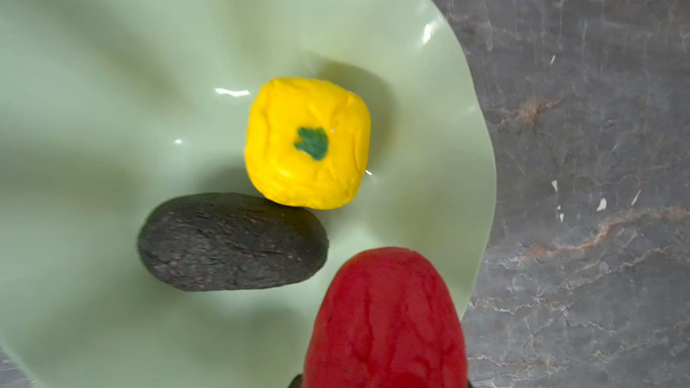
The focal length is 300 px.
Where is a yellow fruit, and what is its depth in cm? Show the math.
Location: (307, 136)
Endpoints: (247, 135), (368, 150)
Apparent span = √((368 − 247)² + (150 − 135)²) = 122 px
True span ≈ 5.5 cm
Distance from the camera = focal length × true span ÷ apparent span = 300 × 5.5 ÷ 122 = 13.5 cm
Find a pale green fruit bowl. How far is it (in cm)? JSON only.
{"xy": [127, 46], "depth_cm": 13.5}
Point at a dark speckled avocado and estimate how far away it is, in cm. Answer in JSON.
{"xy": [214, 241], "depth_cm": 14.8}
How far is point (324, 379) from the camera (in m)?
0.07
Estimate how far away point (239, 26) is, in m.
0.15
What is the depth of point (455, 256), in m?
0.16
